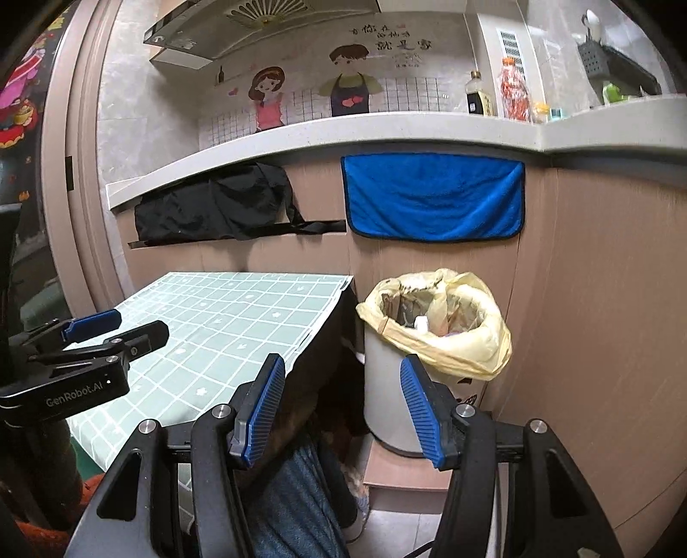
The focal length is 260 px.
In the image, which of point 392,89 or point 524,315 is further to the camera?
point 392,89

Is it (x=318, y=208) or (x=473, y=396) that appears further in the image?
(x=318, y=208)

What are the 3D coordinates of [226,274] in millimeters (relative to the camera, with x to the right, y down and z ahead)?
(-306, -43, 649)

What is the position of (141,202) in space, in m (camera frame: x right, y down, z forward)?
(-0.695, -0.304, 0.679)

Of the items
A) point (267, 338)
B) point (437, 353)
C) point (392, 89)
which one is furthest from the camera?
point (392, 89)

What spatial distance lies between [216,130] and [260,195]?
93.1 centimetres

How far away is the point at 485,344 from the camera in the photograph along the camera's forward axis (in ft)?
1.05

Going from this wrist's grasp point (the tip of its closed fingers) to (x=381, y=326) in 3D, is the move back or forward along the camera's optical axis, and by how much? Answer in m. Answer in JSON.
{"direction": "forward", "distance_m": 0.220}

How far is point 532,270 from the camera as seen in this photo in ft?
1.49

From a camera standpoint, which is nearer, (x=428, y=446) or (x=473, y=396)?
(x=428, y=446)

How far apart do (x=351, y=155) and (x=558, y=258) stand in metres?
0.44

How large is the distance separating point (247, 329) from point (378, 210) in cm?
32.3

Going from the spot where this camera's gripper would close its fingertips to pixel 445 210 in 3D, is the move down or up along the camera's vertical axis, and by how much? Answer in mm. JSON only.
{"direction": "up", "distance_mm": 189}

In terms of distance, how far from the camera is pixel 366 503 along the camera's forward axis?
0.47 meters

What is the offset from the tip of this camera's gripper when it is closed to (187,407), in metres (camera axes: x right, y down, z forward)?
(-0.185, 0.103, 0.124)

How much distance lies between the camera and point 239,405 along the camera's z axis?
82 mm

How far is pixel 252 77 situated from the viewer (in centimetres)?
90.4

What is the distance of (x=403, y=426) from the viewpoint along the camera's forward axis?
0.41 metres

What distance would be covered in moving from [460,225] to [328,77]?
915mm

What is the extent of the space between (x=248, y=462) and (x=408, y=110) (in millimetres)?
1128

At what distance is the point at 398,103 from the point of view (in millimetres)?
838

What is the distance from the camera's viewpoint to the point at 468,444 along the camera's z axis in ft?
0.20

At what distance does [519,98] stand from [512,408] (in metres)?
0.82

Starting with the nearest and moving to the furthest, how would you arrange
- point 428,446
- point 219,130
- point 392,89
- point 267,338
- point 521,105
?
point 428,446 < point 267,338 < point 521,105 < point 392,89 < point 219,130

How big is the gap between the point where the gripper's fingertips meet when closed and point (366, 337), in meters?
0.30

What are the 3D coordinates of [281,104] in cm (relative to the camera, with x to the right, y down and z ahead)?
(-27.6, -83.9, 94.8)

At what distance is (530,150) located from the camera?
35.3 centimetres
